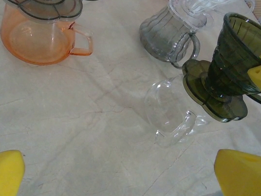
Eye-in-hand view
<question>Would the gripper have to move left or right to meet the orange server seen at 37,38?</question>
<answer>left</answer>
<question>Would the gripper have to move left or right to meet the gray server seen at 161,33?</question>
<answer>right</answer>
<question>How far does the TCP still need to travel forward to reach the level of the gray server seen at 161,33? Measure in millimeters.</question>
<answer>279</answer>
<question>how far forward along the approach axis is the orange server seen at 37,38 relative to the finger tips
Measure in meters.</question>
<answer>0.231</answer>
